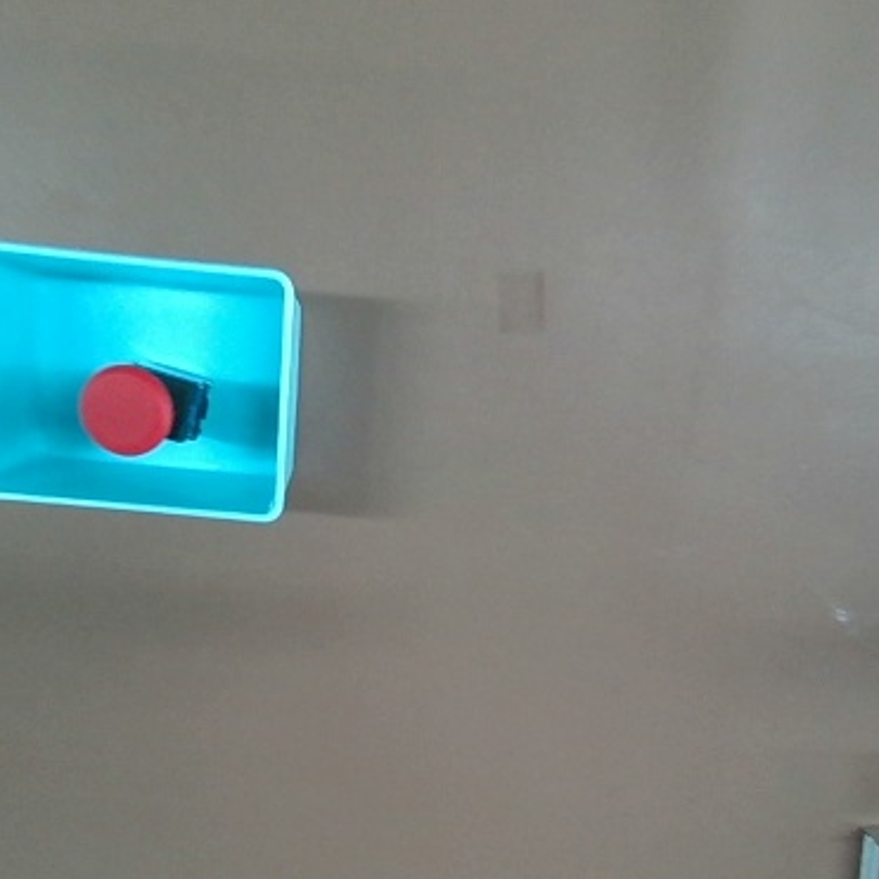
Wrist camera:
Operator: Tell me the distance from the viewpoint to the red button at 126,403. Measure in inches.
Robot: The depth is 15.2 inches.
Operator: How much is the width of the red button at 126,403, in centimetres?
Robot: 3.8 centimetres, roughly.
